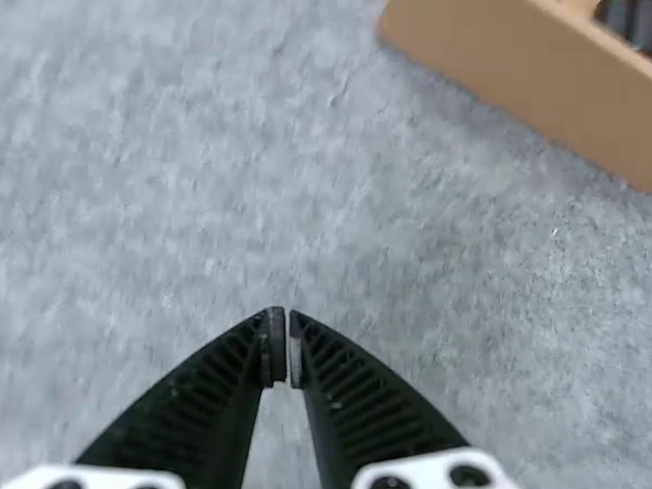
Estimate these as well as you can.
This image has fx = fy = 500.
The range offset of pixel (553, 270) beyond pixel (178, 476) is 164 millimetres.
